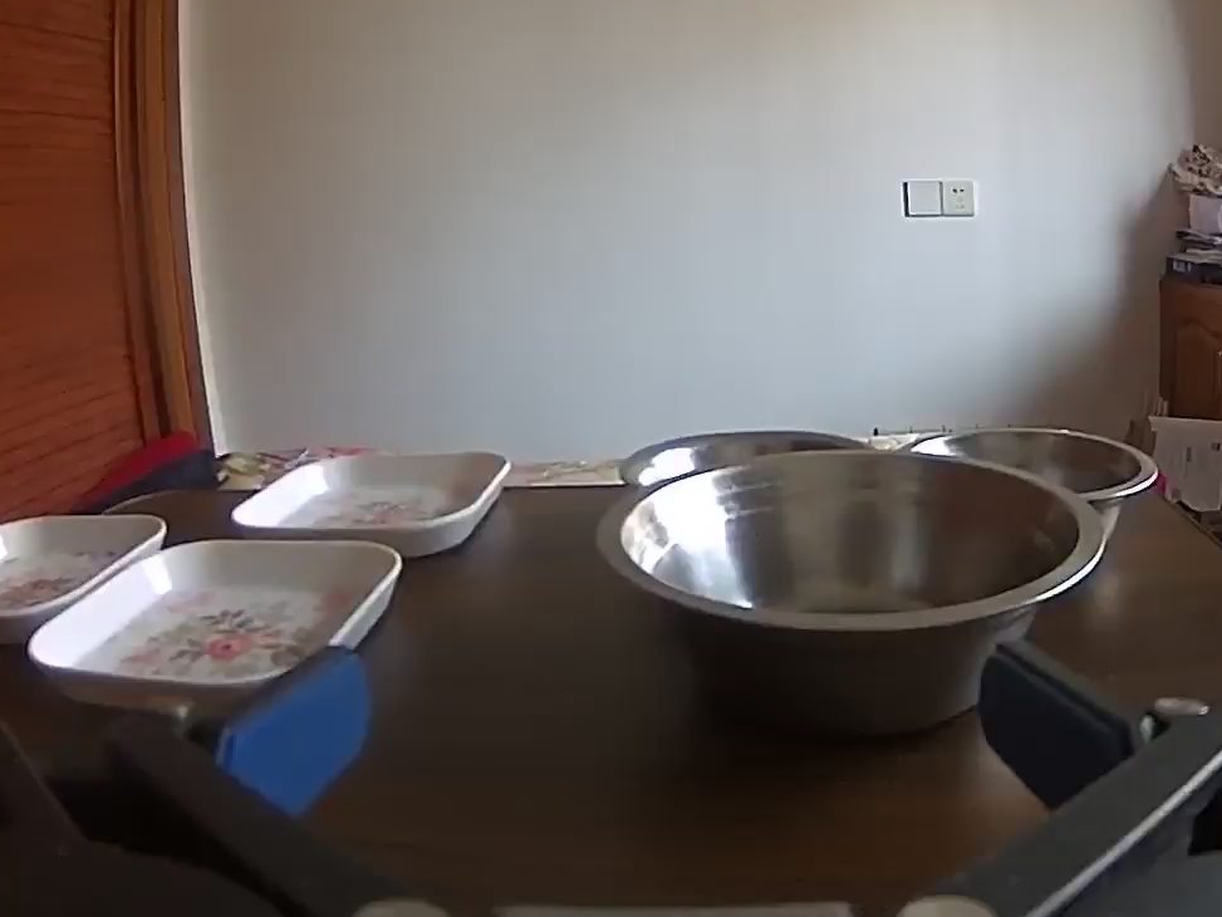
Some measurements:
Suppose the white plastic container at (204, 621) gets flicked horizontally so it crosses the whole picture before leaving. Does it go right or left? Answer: right
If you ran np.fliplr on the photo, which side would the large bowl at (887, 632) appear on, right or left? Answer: left
